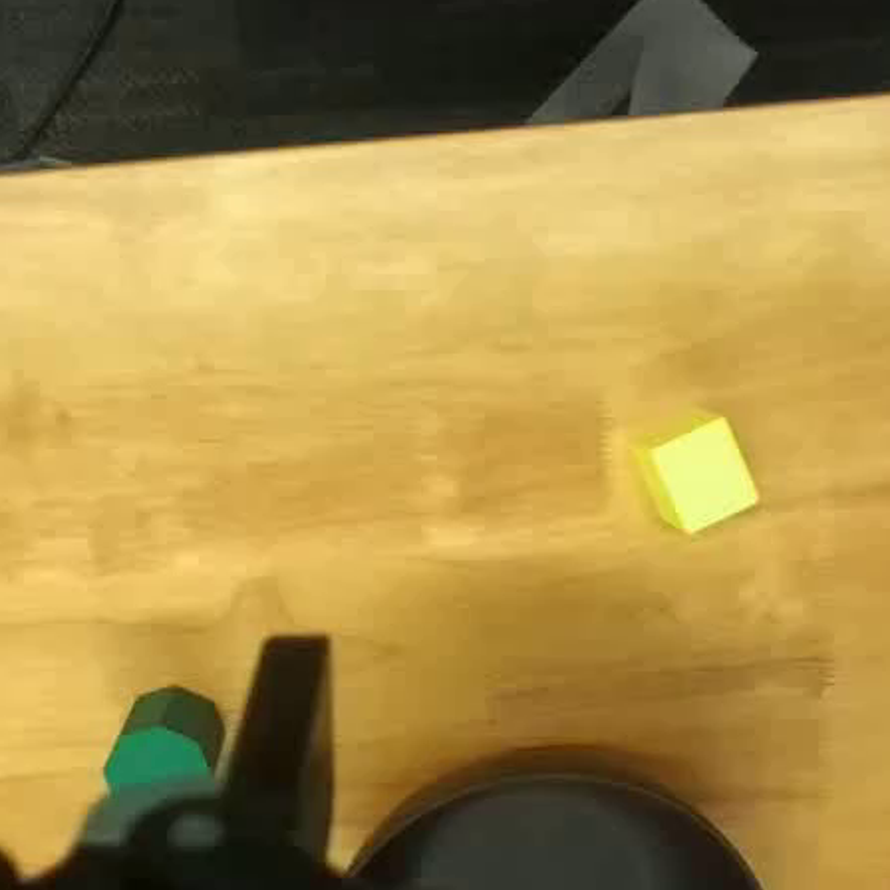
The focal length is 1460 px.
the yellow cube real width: 3.5 cm.
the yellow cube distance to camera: 52.0 cm.
